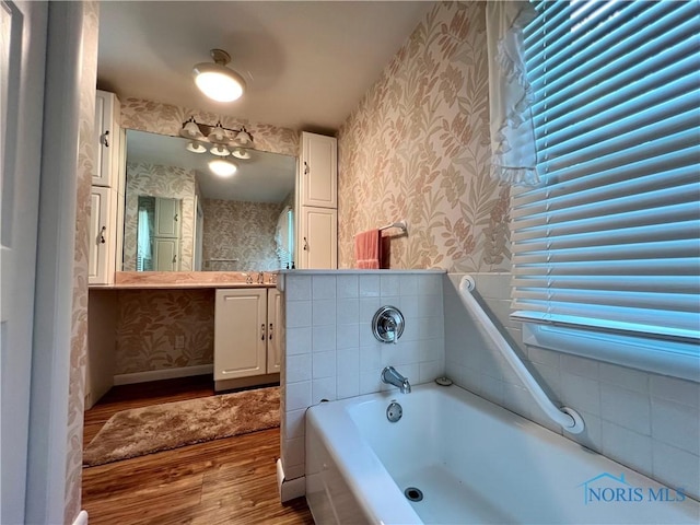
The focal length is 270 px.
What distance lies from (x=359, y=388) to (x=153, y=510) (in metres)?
0.93

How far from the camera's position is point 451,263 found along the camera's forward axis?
4.52ft

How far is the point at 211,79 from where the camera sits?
5.93ft

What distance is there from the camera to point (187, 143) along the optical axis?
248 cm

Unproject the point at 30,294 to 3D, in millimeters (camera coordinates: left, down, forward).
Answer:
(919, 93, 777)

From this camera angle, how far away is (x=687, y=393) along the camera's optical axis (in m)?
0.65

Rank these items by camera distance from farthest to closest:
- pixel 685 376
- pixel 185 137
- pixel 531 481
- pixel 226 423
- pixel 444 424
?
1. pixel 185 137
2. pixel 226 423
3. pixel 444 424
4. pixel 531 481
5. pixel 685 376

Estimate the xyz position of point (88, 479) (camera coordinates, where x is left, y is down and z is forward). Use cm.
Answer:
(118, 98, 122)

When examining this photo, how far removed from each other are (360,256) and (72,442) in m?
1.65

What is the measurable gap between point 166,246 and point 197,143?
38.9 inches

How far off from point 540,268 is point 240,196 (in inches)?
102

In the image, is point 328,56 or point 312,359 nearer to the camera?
point 312,359

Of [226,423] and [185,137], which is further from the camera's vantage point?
[185,137]

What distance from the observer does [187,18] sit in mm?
1562

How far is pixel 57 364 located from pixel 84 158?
70 cm

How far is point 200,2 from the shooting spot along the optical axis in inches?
58.0

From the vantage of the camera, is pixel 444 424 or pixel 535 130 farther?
pixel 444 424

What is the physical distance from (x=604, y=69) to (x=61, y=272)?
1.71 m

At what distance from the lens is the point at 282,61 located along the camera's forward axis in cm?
188

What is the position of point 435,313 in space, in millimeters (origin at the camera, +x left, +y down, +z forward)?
(-445, 263, 1401)

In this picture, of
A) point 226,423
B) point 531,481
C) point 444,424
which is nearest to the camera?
point 531,481

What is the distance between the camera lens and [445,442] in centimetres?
117

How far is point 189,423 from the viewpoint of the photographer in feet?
5.49
